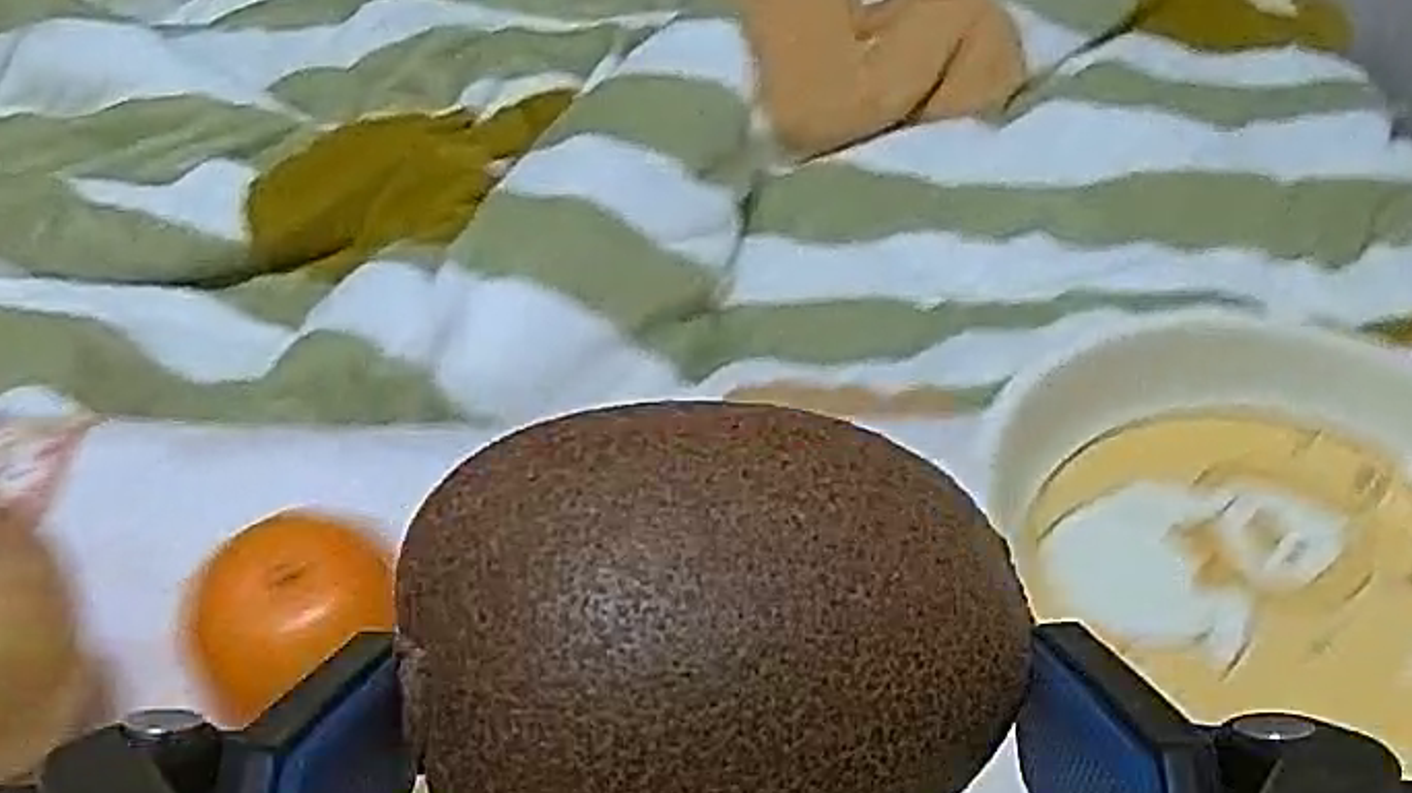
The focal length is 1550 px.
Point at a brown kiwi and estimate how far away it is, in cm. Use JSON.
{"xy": [711, 659], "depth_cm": 12.6}
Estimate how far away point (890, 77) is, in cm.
99.7
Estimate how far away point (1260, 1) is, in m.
1.172
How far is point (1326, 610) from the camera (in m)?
0.409
